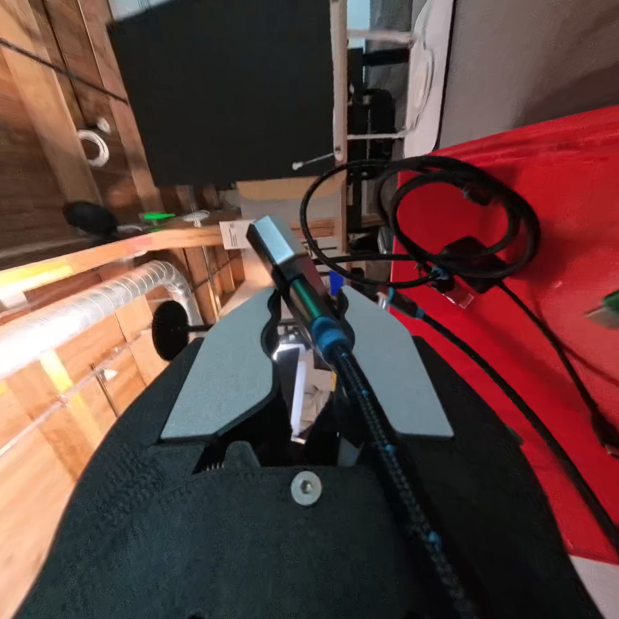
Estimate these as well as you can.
The z-distance from the camera to the red cloth at (549, 353) is 0.235 metres.
Between the small black box at (474, 262) and point (152, 185), the lens is nearest to the small black box at (474, 262).
The range from the camera to point (531, 153) is 0.190 metres.
The distance between the lens and point (109, 347) is 3.106 metres.
In camera coordinates, point (258, 106) has a depth of 0.475 metres.
The Euclidean distance from the red cloth at (549, 353) to point (60, 560) measures 0.323 metres.
Between point (60, 560) and point (276, 456), the greater distance from the camera belongs to point (276, 456).
From the small black box at (474, 262) to point (560, 270) it is 0.072 metres.
